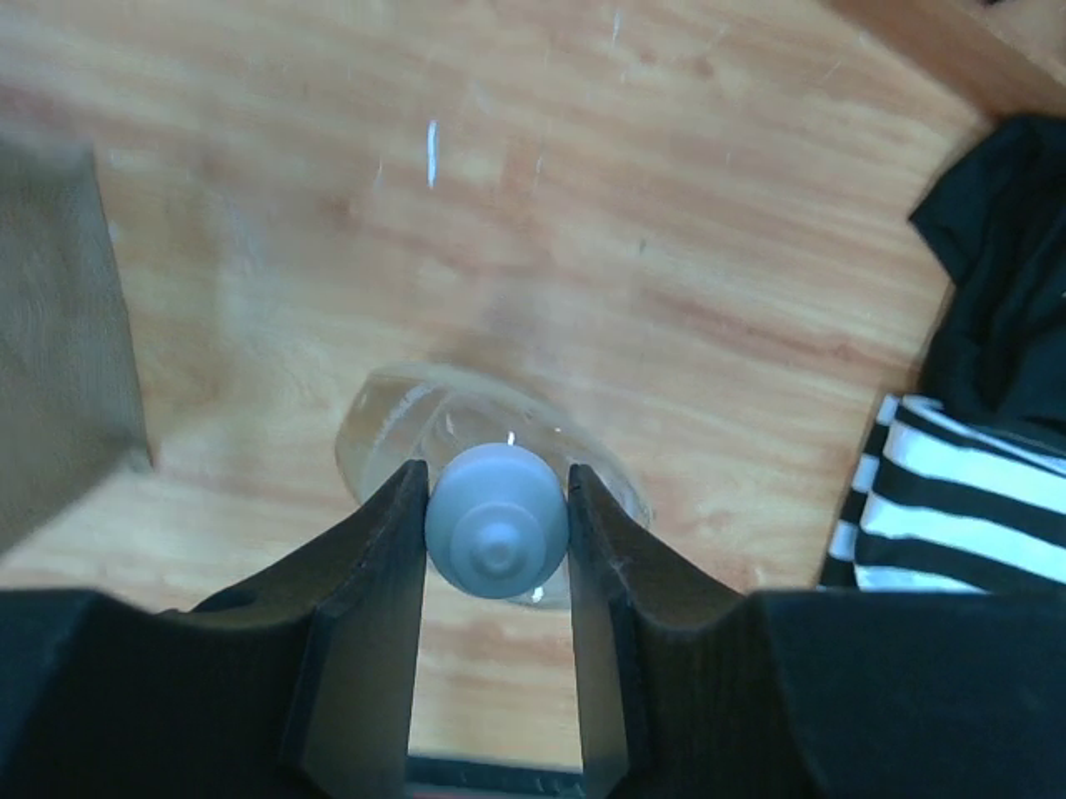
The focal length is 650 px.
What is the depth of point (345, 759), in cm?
7.7
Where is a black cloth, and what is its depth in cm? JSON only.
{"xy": [990, 217], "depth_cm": 32.3}
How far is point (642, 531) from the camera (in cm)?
10.2
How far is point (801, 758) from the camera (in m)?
0.031
